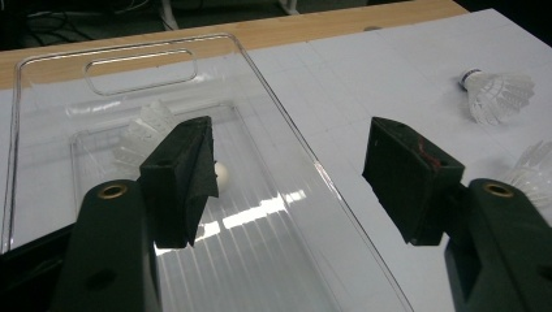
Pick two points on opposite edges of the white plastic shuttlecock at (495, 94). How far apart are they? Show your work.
Real span: about 5.8 cm
Edges: (492, 124), (498, 74)
Span in the image = sqrt((498 - 492)^2 + (124 - 74)^2) = 50 px
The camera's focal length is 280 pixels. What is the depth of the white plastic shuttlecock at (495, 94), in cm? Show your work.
Distance = focal length * real span / span in the image = 280 * 5.8 / 50 = 32.5 cm
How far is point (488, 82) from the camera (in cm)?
32.9
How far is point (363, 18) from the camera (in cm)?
48.1
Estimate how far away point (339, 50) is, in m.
0.385
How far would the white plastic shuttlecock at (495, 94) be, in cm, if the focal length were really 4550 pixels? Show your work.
Distance = focal length * real span / span in the image = 4550 * 5.8 / 50 = 527.8 cm
